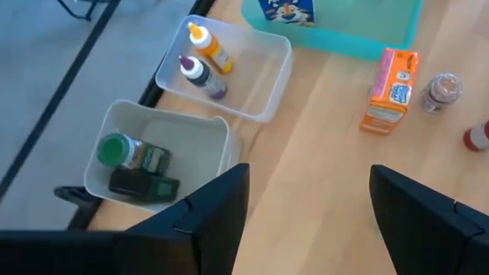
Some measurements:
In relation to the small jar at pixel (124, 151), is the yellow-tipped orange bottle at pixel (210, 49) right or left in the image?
right
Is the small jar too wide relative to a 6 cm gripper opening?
no
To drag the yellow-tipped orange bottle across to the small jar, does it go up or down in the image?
down
